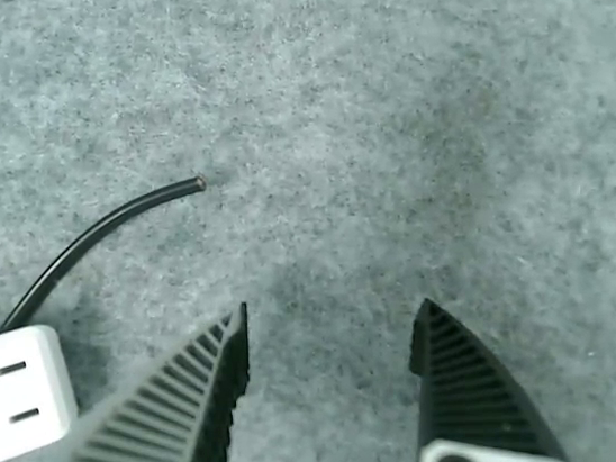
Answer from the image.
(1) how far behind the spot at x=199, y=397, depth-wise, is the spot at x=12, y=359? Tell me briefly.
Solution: Close to 24 millimeters.
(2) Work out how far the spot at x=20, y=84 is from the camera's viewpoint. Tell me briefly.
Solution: The depth is 145 millimeters.
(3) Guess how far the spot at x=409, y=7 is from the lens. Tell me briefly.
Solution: 153 millimeters from the camera.
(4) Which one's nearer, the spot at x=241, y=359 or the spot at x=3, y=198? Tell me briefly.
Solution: The spot at x=241, y=359 sits closer.
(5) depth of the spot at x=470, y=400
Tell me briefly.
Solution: The camera is 89 millimeters from the spot at x=470, y=400.
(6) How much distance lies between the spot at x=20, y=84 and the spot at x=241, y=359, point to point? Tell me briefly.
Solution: About 102 millimeters apart.
